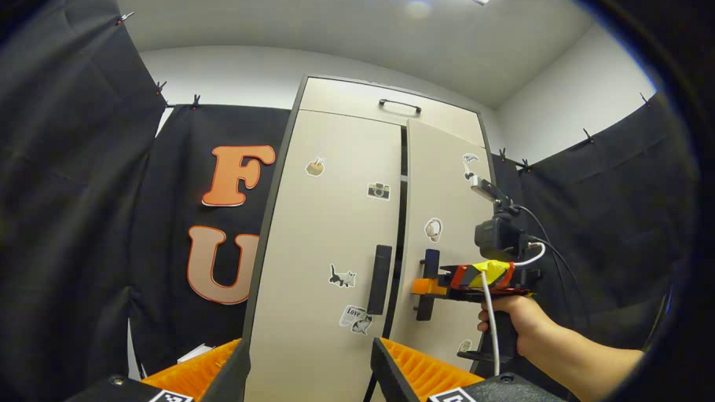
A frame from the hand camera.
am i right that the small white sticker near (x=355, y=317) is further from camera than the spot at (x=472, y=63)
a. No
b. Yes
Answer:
a
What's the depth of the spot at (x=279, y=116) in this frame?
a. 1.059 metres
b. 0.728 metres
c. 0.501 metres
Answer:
a
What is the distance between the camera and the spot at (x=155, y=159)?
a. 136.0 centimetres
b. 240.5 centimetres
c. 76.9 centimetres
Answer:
c
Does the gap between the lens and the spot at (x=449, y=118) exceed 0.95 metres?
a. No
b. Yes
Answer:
a
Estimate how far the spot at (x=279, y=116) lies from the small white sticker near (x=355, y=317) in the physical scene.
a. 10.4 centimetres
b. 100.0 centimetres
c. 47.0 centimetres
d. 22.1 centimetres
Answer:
b
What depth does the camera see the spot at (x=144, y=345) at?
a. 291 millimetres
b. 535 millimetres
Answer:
b
